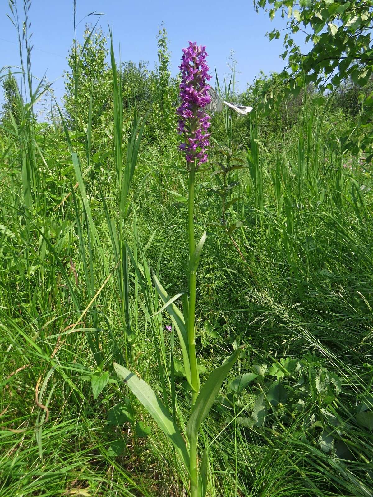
The z-distance from the camera to the thin stem of wild plant seen at (191, 288) is 430mm.
Measured in 3D, the distance from the white butterfly seen at (220, 102) to the long lance-shaped leaf seen at (177, 325) is 273mm.
For the orchid leaf seen at (154, 410) versus the white butterfly seen at (220, 102), the deeper object is the white butterfly.
